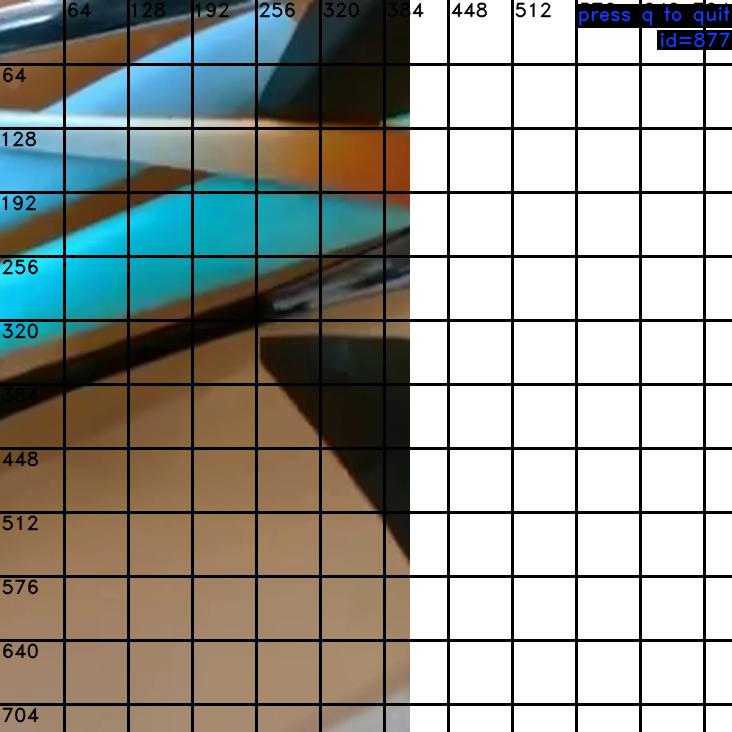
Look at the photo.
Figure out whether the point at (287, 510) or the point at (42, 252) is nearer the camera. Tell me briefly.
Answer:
Looks like the point at (42, 252).
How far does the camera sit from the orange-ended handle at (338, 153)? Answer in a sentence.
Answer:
The orange-ended handle at (338, 153) sits about 9.8 cm away.
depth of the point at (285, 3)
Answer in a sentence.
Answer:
The point at (285, 3) sits about 10.9 cm away.
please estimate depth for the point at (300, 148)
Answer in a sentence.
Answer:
That's 9.7 cm.
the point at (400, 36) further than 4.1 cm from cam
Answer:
yes
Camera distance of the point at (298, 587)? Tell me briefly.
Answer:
15.2 cm from the camera.
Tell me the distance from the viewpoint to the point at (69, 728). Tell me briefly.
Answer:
About 14.7 cm from the camera.
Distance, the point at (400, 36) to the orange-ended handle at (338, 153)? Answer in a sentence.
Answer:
It comes to 2.5 cm.
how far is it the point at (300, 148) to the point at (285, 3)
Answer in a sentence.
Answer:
I get 3.0 cm.
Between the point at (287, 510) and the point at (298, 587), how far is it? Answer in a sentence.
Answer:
They're about 1.8 cm apart.
